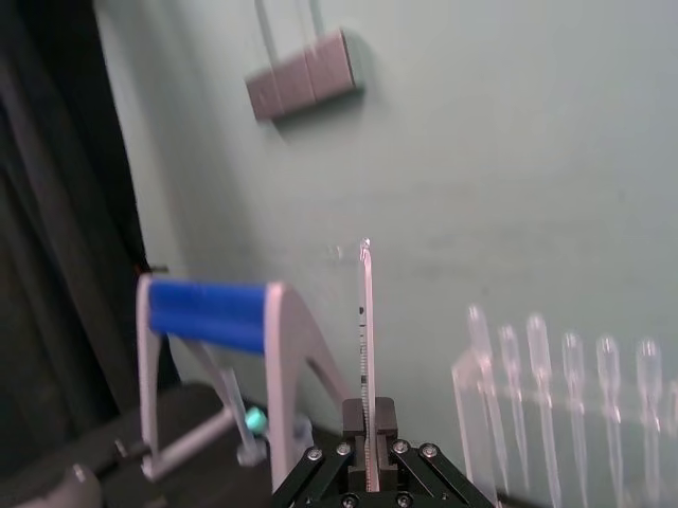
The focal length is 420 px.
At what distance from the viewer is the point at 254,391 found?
121.8 cm

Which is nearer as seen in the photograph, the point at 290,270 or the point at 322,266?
the point at 322,266

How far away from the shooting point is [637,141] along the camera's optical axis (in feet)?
1.60

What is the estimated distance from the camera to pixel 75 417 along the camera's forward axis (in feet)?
3.19

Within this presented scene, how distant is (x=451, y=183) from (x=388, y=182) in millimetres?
119

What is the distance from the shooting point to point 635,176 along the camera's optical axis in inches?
19.65

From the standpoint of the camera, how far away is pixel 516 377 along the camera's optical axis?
0.34 meters

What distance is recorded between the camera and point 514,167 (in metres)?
0.59

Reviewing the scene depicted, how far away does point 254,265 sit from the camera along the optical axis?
3.497ft

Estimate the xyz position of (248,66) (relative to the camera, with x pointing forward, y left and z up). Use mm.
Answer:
(861, 197, 404)

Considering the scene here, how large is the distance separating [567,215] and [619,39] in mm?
211

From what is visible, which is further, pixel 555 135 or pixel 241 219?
pixel 241 219

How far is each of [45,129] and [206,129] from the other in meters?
0.33

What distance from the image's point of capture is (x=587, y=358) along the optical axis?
59.6 centimetres

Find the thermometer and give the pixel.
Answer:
(366, 329)

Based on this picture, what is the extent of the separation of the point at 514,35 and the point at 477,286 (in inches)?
14.35

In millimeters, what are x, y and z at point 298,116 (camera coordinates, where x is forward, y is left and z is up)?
(817, 88, 283)

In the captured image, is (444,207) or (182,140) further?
(182,140)
